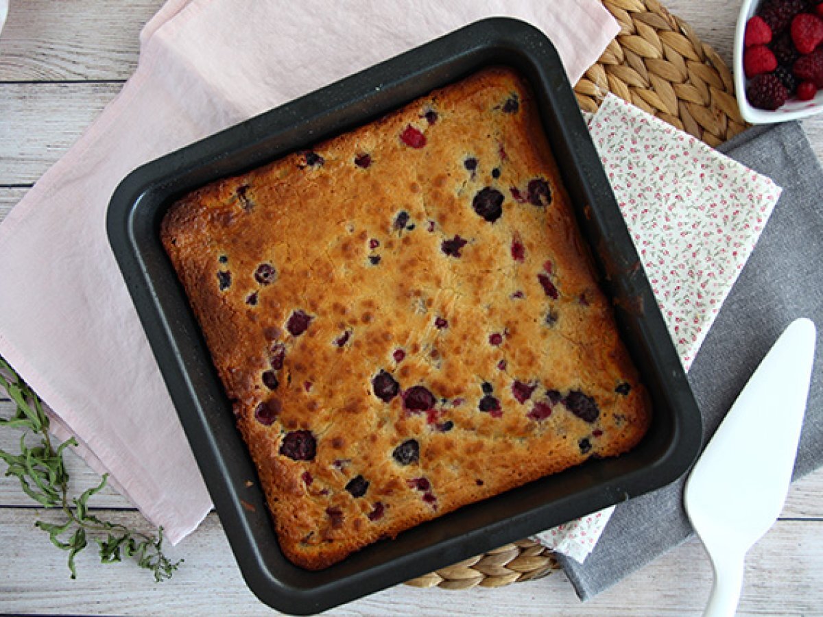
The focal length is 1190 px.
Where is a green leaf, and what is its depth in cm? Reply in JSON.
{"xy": [75, 548], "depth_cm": 70.0}
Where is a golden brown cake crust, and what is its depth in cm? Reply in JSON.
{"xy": [408, 318], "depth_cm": 62.0}
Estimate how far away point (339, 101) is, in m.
0.60
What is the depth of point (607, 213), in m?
0.59
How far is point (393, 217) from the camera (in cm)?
62.3
